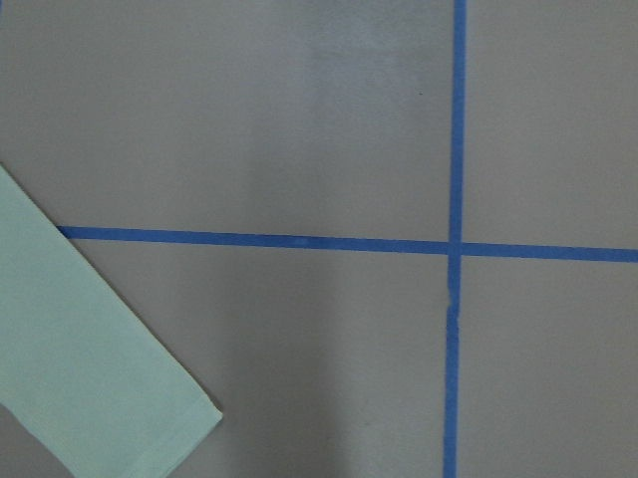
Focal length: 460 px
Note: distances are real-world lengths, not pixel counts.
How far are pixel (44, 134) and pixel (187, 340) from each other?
8.3 inches
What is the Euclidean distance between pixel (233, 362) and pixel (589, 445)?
10.7 inches
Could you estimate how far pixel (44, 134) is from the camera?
15.2 inches
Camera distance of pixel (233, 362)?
14.2 inches
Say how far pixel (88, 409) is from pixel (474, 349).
12.1 inches
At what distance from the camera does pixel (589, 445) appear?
13.2 inches
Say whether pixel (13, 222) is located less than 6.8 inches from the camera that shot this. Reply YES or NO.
NO
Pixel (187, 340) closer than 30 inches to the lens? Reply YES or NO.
YES
